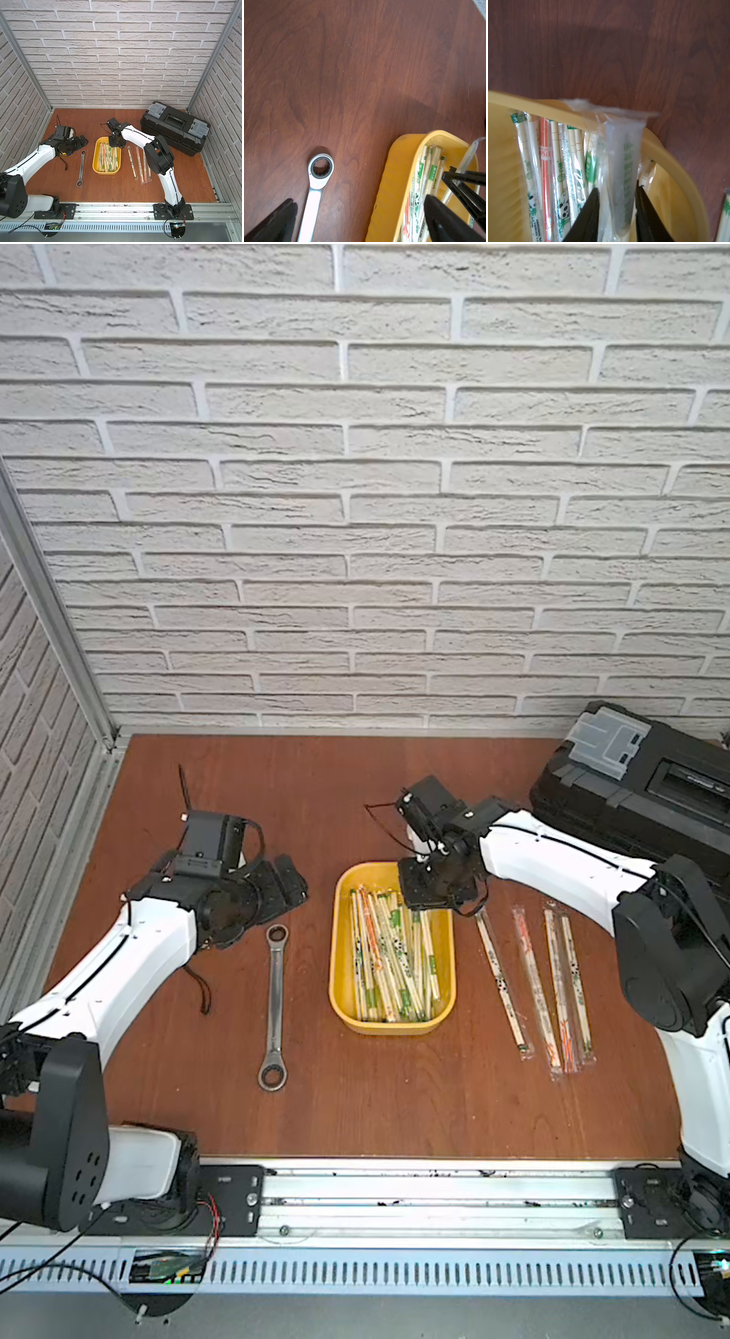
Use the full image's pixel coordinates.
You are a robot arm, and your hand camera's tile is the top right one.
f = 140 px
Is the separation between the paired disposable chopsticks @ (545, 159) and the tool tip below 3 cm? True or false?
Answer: false
